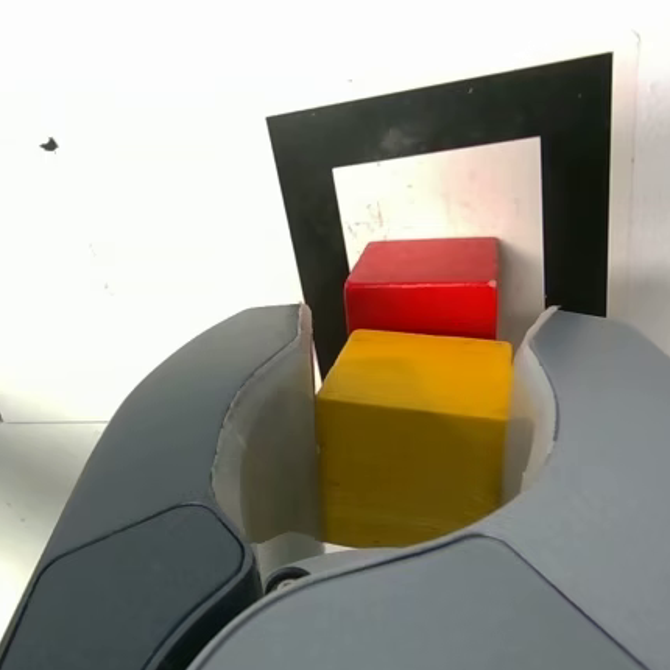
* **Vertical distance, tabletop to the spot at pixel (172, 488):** 0.14 meters.
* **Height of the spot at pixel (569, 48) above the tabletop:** 0.00 meters.
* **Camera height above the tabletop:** 0.19 meters.
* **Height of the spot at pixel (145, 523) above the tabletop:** 0.14 meters.
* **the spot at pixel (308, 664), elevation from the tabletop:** 0.16 meters.
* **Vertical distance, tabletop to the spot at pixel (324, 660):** 0.16 meters.
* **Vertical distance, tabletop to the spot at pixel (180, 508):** 0.14 meters.
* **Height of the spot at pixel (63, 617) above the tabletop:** 0.16 meters.
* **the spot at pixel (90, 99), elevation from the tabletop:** 0.00 meters.
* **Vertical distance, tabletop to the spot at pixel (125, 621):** 0.16 meters.
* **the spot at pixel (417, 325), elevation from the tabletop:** 0.04 meters.
